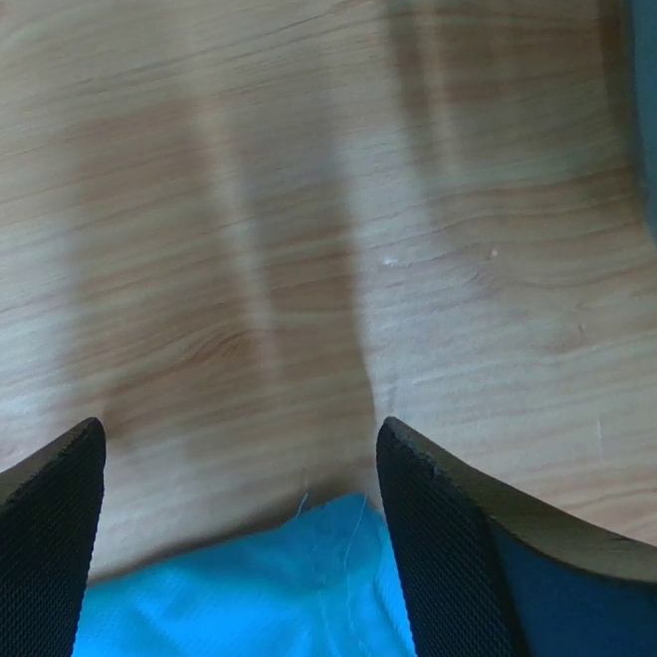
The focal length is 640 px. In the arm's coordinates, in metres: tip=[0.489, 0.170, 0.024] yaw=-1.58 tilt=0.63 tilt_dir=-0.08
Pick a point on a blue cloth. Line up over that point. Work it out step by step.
Blue cloth: at (252, 626)
Spot straight below the gripper: (243, 417)
Offset right in the image ≈ 0.003 m
Offset up in the image ≈ -0.059 m
Image right, in the arm's axes = (cos(yaw), sin(yaw)) = (cos(-1.58), sin(-1.58)) = (-0.009, -1.000)
Image up, in the arm's axes = (-sin(yaw), cos(yaw)) = (1.000, -0.009)
Move = offset right × image right + offset up × image up = 0.003 × (-0.009, -1.000) + (-0.059) × (1.000, -0.009) = (-0.059, -0.002) m
Target = tip + move = (0.489, 0.170) + (-0.059, -0.002) = (0.430, 0.168) m
Length of the move = √((-0.059)² + (-0.002)²) = 0.059 m
Already lined up (within 0.02 m)? 0.059 ≥ 0.02, so no
